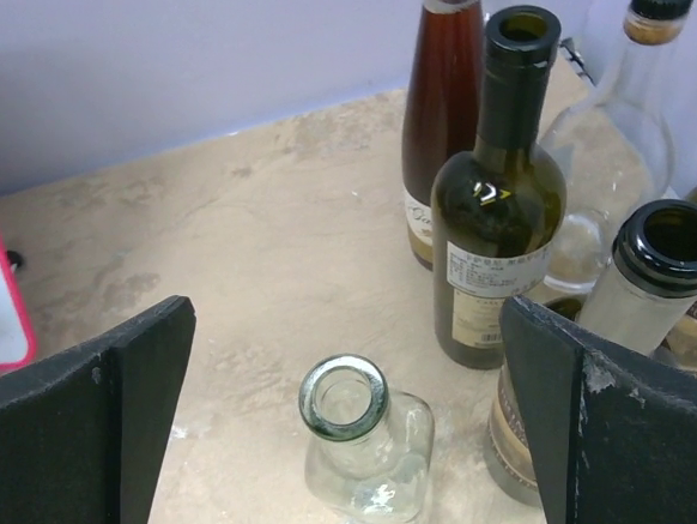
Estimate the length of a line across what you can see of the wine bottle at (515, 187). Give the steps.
True span ≈ 6.7 cm
Edge pixels: (434, 187), (563, 187)
Span in the image = 563 - 434 = 129 px
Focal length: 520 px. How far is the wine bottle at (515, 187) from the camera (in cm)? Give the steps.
Depth = focal length × true span / span in the image = 520 × 6.7 / 129 = 27.0 cm
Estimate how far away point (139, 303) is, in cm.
51.2
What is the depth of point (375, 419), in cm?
16.2
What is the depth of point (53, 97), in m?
0.549
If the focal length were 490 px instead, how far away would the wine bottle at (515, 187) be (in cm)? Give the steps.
Depth = focal length × true span / span in the image = 490 × 6.7 / 129 = 25.4 cm
